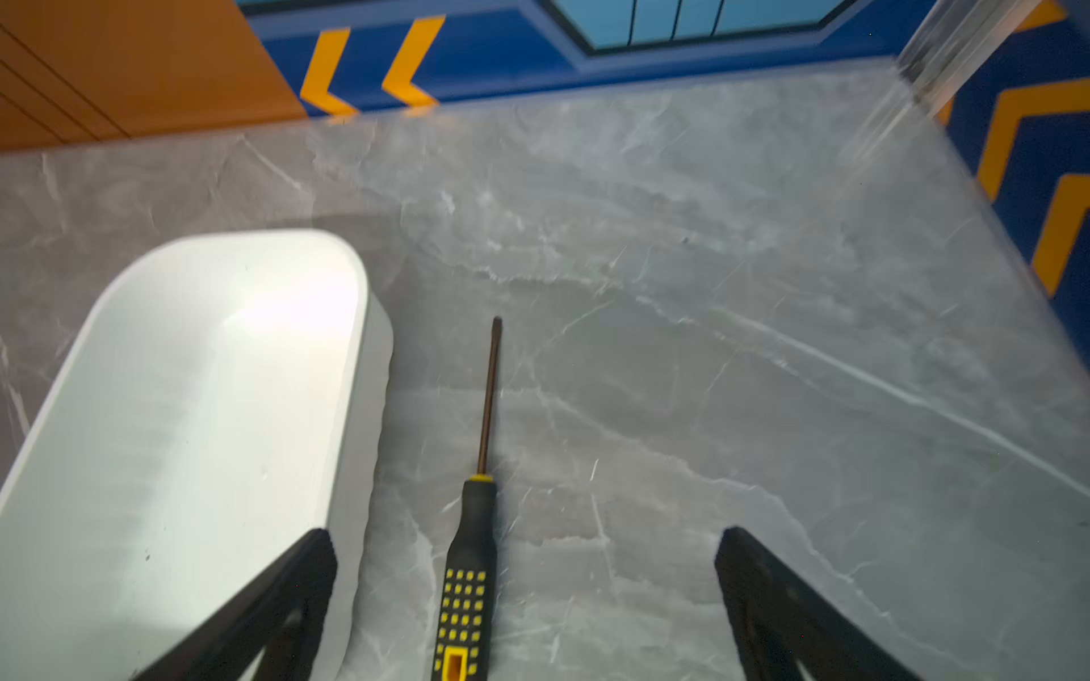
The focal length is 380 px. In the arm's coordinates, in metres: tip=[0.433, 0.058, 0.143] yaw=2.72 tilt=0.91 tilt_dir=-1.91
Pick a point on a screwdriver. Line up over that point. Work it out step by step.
Screwdriver: pixel (460, 597)
Going straight down, the gripper lands at: (555, 533)
Error right in the image ≈ -0.045 m
Error up in the image ≈ -0.025 m
Image right, in the arm's axes = (cos(yaw), sin(yaw)) = (cos(2.72), sin(2.72)) = (-0.912, 0.409)
Image up, in the arm's axes = (-sin(yaw), cos(yaw)) = (-0.409, -0.912)
Move = error right * image right + error up * image up = -0.045 * (-0.912, 0.409) + (-0.025) * (-0.409, -0.912) = (0.051, 0.004) m
New position = tip + move = (0.433, 0.058) + (0.051, 0.004) = (0.484, 0.062) m
Length of the move = sqrt(0.051^2 + 0.004^2) = 0.051 m
Lined up before the move (within 0.02 m)? 0.051 >= 0.02, so no
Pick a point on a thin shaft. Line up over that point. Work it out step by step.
Thin shaft: pixel (497, 324)
Going straight down, the gripper lands at: (555, 533)
Error right in the image ≈ -0.036 m
Error up in the image ≈ 0.120 m
Image right, in the arm's axes = (cos(yaw), sin(yaw)) = (cos(2.72), sin(2.72)) = (-0.912, 0.409)
Image up, in the arm's axes = (-sin(yaw), cos(yaw)) = (-0.409, -0.912)
Move = error right * image right + error up * image up = -0.036 * (-0.912, 0.409) + 0.120 * (-0.409, -0.912) = (-0.016, -0.124) m
New position = tip + move = (0.433, 0.058) + (-0.016, -0.124) = (0.417, -0.066) m
Length of the move = sqrt((-0.016)^2 + (-0.124)^2) = 0.125 m
Lined up before the move (within 0.02 m)? 0.125 >= 0.02, so no
